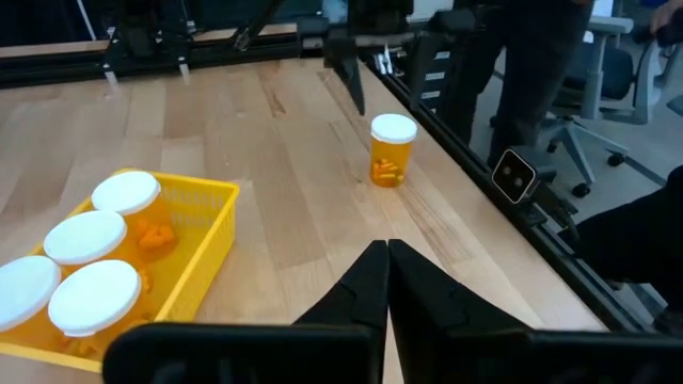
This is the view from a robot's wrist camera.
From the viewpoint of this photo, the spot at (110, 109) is 18.3 inches away.
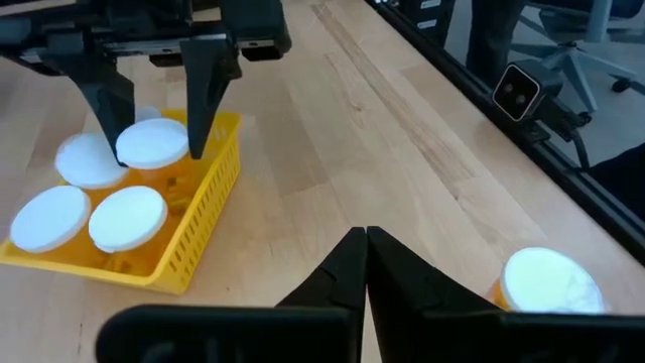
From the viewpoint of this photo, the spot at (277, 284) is 9.4 inches away.
